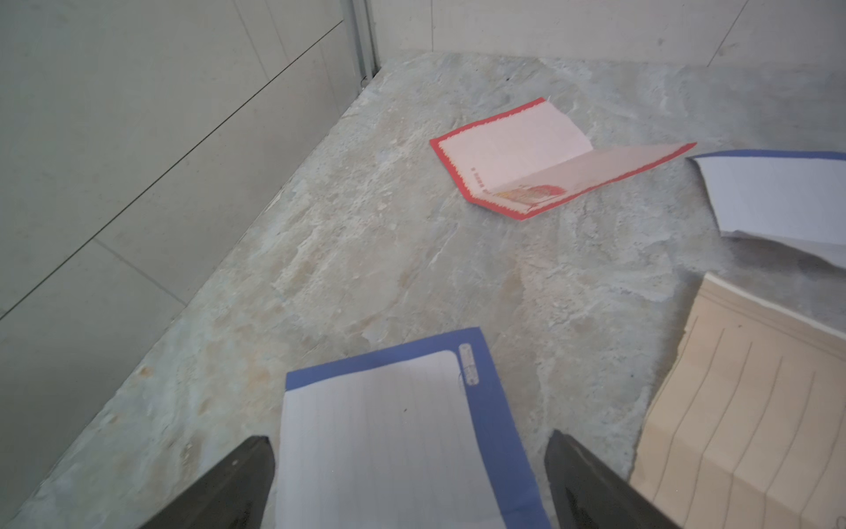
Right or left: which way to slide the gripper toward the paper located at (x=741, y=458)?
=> Right.
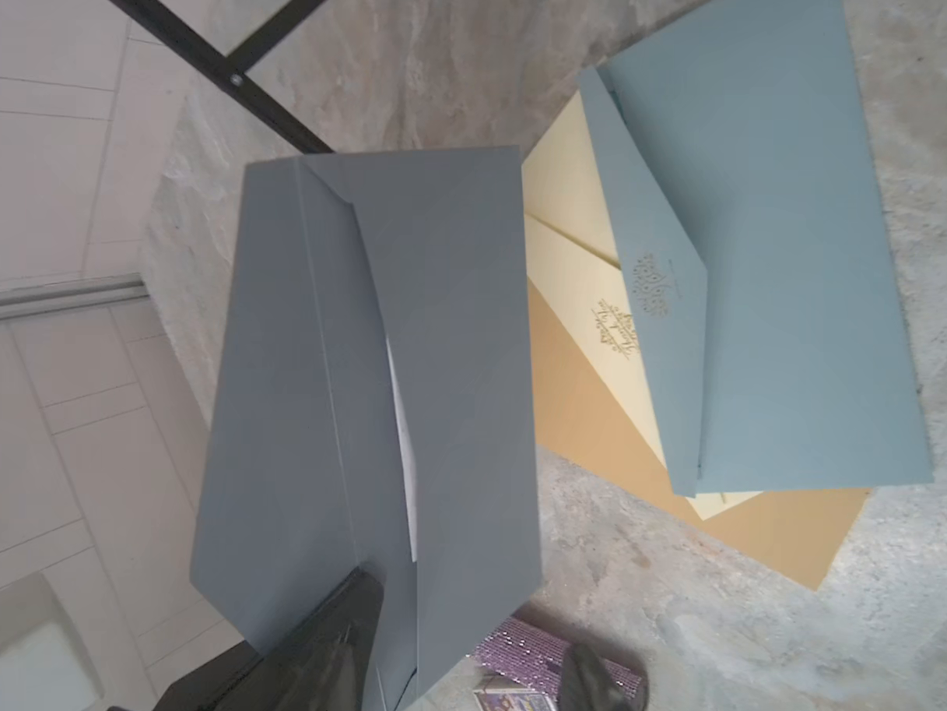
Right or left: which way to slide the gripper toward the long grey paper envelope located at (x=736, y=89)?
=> Right.
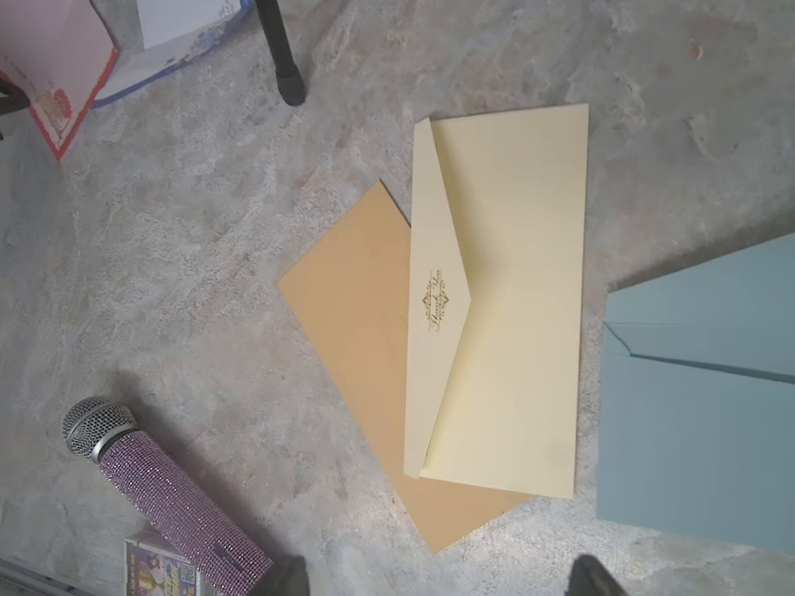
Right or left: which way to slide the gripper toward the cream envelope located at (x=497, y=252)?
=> Right.
